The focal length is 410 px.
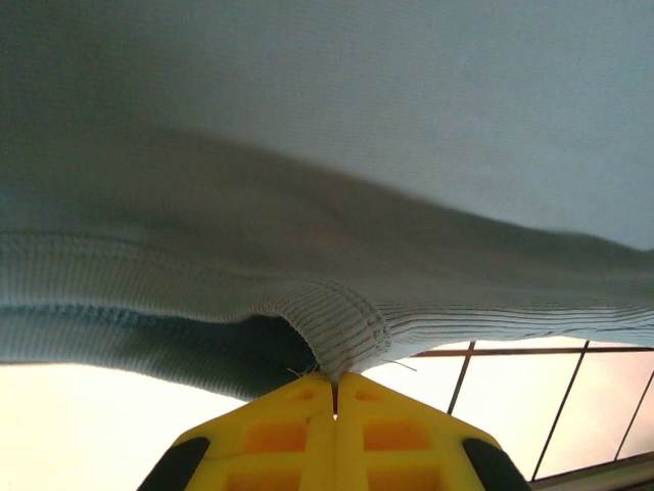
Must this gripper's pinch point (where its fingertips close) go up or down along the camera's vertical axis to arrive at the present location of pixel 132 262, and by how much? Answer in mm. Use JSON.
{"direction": "up", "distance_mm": 30}

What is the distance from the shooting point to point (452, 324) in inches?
6.28

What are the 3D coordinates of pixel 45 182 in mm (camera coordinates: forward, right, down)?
(112, -78, -18)

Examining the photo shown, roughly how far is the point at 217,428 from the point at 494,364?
0.189m

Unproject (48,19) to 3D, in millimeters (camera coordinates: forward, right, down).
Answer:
(102, -71, -58)

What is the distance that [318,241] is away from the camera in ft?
0.496

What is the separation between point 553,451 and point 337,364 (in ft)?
0.831

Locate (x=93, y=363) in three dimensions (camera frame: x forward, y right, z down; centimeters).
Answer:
(12.4, -7.2, 3.6)

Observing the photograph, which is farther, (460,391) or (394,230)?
(460,391)

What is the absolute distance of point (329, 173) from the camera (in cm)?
14.6

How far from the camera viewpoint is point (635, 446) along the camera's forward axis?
32.3 centimetres

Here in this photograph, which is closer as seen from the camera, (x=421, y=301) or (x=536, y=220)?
(x=421, y=301)

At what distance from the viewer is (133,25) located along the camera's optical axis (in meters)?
0.110

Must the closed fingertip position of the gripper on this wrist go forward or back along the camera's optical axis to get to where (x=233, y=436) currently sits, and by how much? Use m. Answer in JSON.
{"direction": "back", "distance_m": 0.029}

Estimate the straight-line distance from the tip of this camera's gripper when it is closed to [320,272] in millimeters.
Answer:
64

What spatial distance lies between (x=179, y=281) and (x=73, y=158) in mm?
46

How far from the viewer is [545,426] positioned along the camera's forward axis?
258 millimetres

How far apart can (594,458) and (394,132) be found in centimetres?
30.4

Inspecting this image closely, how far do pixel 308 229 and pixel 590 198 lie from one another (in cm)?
15.6

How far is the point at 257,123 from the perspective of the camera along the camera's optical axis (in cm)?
13.1

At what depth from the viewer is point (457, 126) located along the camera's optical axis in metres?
0.163

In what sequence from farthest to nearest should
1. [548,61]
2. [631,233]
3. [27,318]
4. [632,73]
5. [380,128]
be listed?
[631,233]
[632,73]
[548,61]
[380,128]
[27,318]

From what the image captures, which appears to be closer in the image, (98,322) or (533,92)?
(98,322)

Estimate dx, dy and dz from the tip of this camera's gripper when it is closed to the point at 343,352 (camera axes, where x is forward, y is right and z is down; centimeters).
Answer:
(0.9, 0.3, -0.8)

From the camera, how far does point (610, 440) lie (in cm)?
30.2

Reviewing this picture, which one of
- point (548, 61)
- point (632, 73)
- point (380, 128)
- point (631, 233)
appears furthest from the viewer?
point (631, 233)

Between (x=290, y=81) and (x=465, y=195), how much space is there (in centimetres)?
9.0
